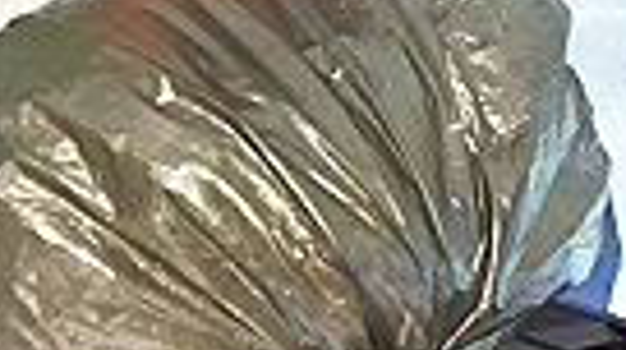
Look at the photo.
(1) The point at (218,168) or the point at (591,287): which one is farther away from the camera?
Solution: My answer is the point at (591,287).
(2) Depth reading at the point at (342,163) (mm)? Roughly is fine.
Solution: The camera is 124 mm from the point at (342,163).
(3) How far off is the point at (421,237) from whoever took this picture (mm)? Roughly is fine.
Solution: Roughly 123 mm.
(4) the depth at the point at (494,204) (mm)? Roughly is fine.
Solution: Estimated at 129 mm.
(5) Find the real distance, not the image one, between the point at (591,287) and the point at (306,306). Report lengths in mm. Roughly is fine.
Solution: It's about 511 mm.
(6) The point at (306,306) — depth (mm)? Roughly is fine.
Solution: It's 123 mm away.
